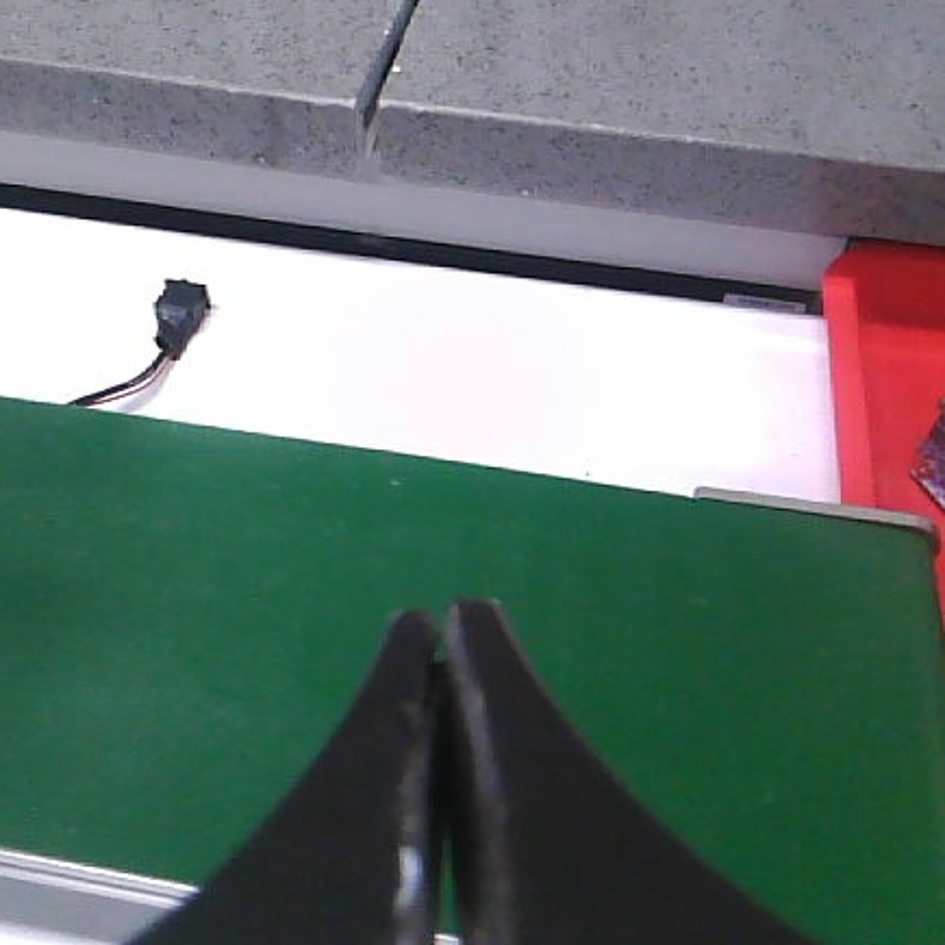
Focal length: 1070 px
the small black connector seen at (183, 305) forward offset from the jaw tips along the approach axis:
381 mm
fingertip plane to the red tray seen at (911, 309):
383 mm
lateral correction for the small black connector seen at (183, 305):
Left
lateral correction for the red tray seen at (911, 309):
Right
